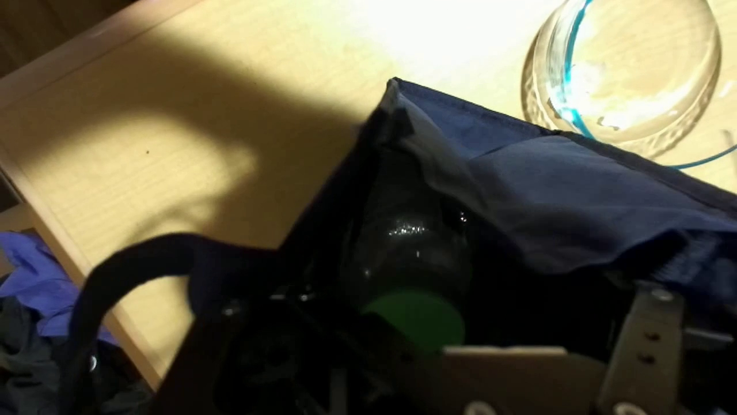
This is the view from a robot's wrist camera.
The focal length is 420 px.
the surface at (x=661, y=335) vs the surface at (x=99, y=104), which is further away
Format: JSON
Answer: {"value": "surface at (x=99, y=104)"}
Depth check: is the surface at (x=523, y=388) in front of the surface at (x=240, y=207) from the camera's point of view? Format: JSON
Answer: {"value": true}
For my depth test, please say which of the surface at (x=541, y=370) and the surface at (x=467, y=100) is the farther object. Format: JSON
Answer: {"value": "surface at (x=467, y=100)"}
What's the range from the camera to the surface at (x=660, y=372) (inches)? Format: JSON
Answer: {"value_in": 3.2}
Straight-line distance, the surface at (x=240, y=207) to the surface at (x=99, y=104) (inches)? Format: JSON
Answer: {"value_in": 5.7}
